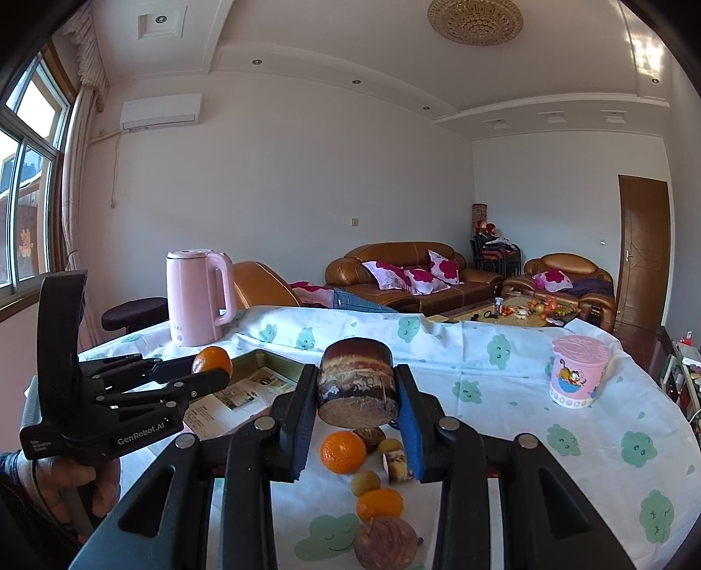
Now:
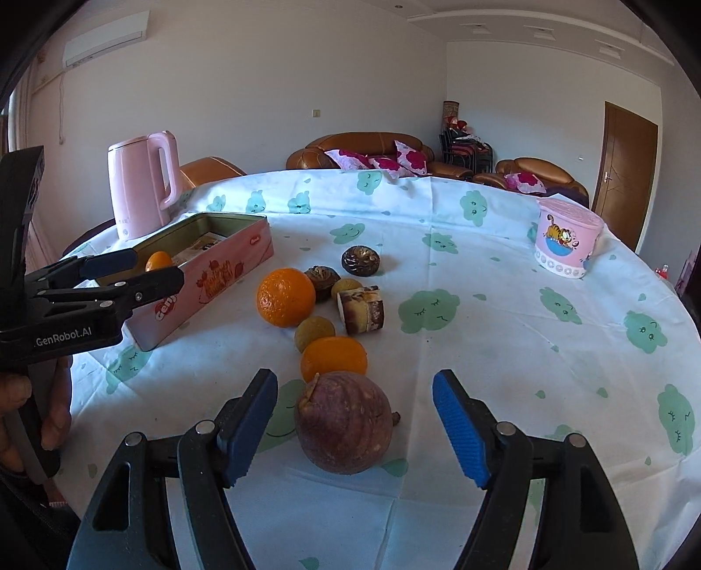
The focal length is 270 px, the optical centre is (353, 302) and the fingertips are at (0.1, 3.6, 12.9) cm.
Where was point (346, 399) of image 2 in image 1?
[390, 535]
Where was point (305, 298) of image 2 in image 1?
[359, 456]
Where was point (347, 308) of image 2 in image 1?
[390, 466]
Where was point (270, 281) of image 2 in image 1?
[332, 441]
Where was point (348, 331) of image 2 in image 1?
[390, 480]
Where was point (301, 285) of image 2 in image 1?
[356, 446]
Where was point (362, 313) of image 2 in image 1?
[401, 470]
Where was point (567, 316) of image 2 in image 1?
[568, 450]
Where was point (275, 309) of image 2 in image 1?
[336, 463]
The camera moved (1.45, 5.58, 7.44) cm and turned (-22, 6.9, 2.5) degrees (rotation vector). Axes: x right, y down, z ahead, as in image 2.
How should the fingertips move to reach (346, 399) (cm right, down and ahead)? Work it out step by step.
Same point in image 1: (390, 535)
Lens distortion: too large to triangulate
Estimated depth ≈ 10.4 cm
Right of the camera ≈ -0.3 cm
Down from the camera ≈ 3.9 cm
From the fingertips = (right, down, depth) − fingertips = (-0.3, 3.9, 10.4) − (0.1, 3.6, 12.9) = (-0.4, 0.3, -2.5) cm
Would closing now pinch that exact spot? maybe
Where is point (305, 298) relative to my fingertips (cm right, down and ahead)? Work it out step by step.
Same point in image 1: (359, 456)
Lens distortion: too large to triangulate
Estimated depth ≈ 19.6 cm
Right of the camera = (x − centre x) × depth / focal length = (305 − 353) × 19.6 / 270 = -3.5 cm
Down from the camera = (y − centre y) × depth / focal length = (298 − 302) × 19.6 / 270 = -0.3 cm
From the fingertips = (right, down, depth) − fingertips = (-3.5, -0.3, 19.6) − (0.1, 3.6, 12.9) = (-3.6, -3.9, 6.7) cm
Would closing now pinch that exact spot? no
